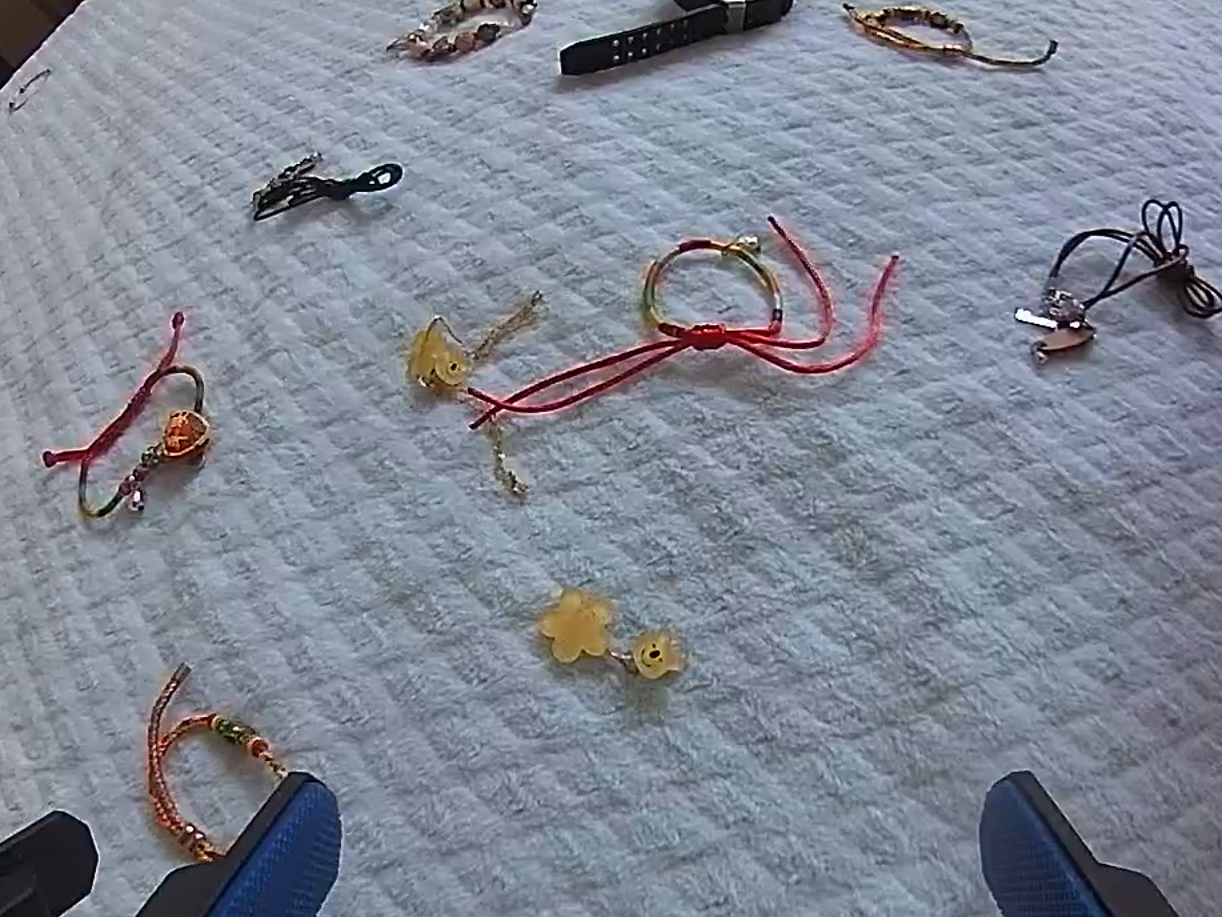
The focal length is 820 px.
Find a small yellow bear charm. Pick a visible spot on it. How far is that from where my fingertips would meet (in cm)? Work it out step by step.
Where the fingertips would meet: at (667, 804), depth: about 12.9 cm
Small yellow bear charm: at (577, 621), depth: about 22.0 cm
Forward = object depth - fingertip depth = 22.0 - 12.9 = 9.1 cm
Right of the fingertips: about -2.3 cm
Down from the fingertips: about -2.5 cm
Total distance = sqrt(forward^2 + right^2 + down^2) = sqrt(9.1^2 + (-2.3)^2 + (-2.5)^2) = 9.7 cm
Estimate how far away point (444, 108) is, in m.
0.326
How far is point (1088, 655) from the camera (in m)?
0.201
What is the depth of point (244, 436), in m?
0.261
